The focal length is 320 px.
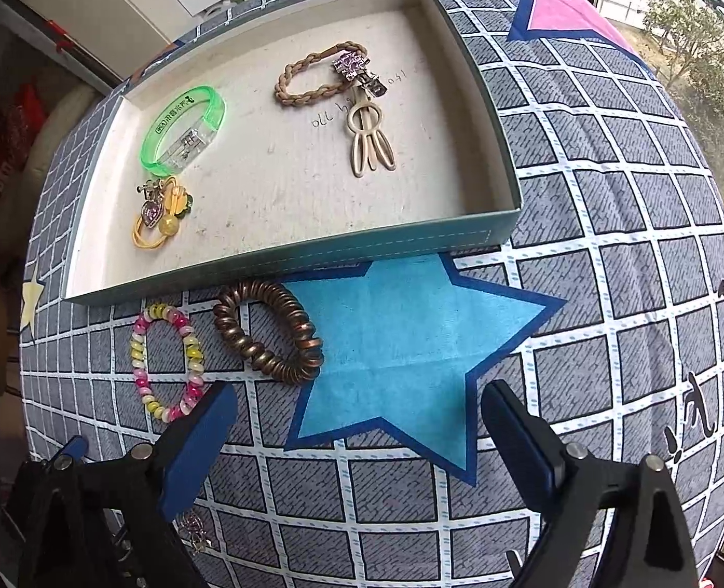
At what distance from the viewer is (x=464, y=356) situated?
0.13 m

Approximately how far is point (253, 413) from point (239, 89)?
0.712 feet

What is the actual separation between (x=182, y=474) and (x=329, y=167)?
0.478 ft

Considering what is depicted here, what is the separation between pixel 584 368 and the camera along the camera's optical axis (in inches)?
4.39

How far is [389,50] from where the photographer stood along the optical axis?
0.16 meters

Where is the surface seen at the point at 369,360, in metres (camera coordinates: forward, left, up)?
(0.136, -0.003, -0.029)

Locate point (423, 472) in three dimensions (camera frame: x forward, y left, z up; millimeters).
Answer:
(121, -27, -77)

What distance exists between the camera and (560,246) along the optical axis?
0.12m

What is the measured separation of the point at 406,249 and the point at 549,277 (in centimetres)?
6.5

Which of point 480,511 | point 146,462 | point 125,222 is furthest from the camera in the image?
point 125,222

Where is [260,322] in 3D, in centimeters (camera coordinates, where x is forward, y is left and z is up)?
(15.2, 5.0, -1.4)

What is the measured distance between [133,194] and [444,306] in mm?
243

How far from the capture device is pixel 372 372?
0.13 metres

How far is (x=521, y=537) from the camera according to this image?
4.02 inches

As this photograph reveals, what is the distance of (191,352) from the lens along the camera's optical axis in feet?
0.50

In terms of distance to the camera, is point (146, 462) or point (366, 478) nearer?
point (146, 462)

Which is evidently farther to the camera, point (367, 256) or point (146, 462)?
point (367, 256)

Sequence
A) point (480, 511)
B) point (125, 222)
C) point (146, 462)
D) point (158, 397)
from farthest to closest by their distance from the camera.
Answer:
point (125, 222) → point (158, 397) → point (480, 511) → point (146, 462)

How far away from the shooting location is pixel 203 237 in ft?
0.55

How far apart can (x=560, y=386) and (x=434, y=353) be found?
0.192 feet

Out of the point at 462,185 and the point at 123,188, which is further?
the point at 123,188

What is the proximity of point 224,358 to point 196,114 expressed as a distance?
0.609 ft

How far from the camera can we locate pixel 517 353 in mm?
121
